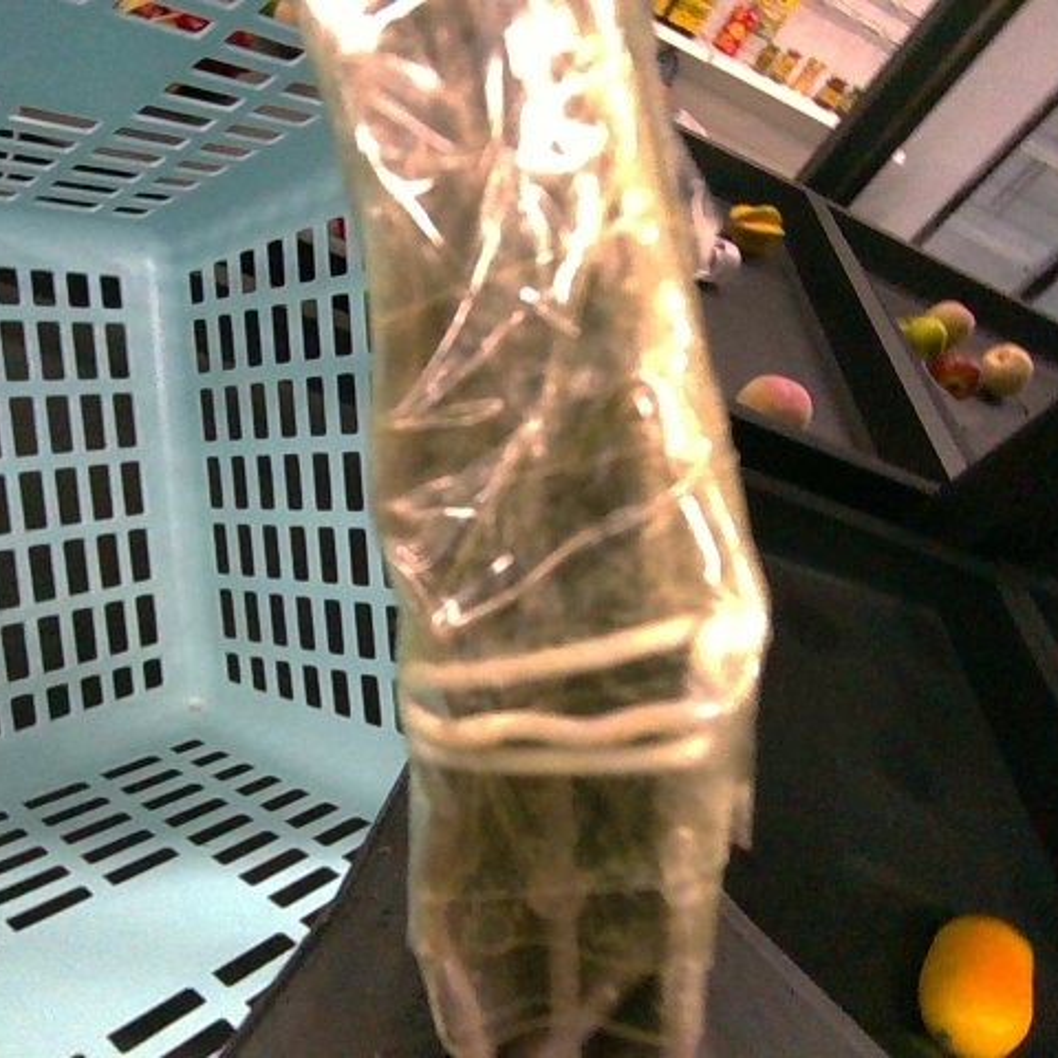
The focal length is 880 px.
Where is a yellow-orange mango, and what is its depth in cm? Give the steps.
Position in the image: (979, 984)
Opposite edges: (918, 985), (1034, 985)
Size in pixels = 1034 - 918 = 116 px
True size: about 7.6 cm
Distance = focal length * true size / size in pixels = 880 * 7.6 / 116 = 57.7 cm
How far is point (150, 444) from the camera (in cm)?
33.8
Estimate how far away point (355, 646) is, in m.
0.305
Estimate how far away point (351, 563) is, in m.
0.301
